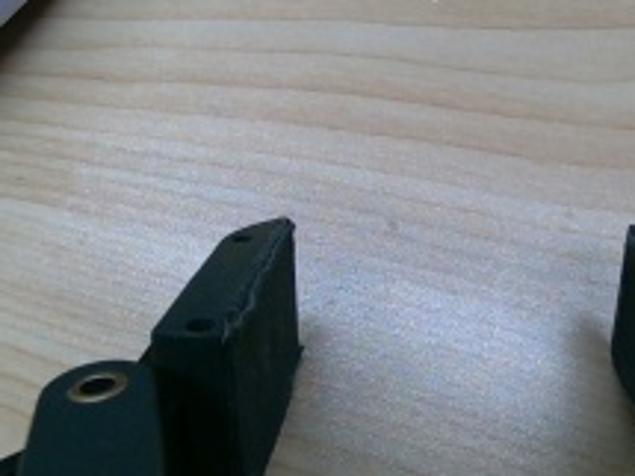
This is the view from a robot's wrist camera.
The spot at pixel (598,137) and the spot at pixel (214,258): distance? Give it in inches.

~3.3 inches

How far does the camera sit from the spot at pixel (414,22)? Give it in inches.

~5.7 inches

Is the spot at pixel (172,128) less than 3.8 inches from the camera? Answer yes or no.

no

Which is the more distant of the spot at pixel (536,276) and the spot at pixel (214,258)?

the spot at pixel (536,276)

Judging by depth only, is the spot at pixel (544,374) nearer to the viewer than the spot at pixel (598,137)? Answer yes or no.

yes

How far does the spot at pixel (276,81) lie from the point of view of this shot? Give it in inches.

~5.5 inches

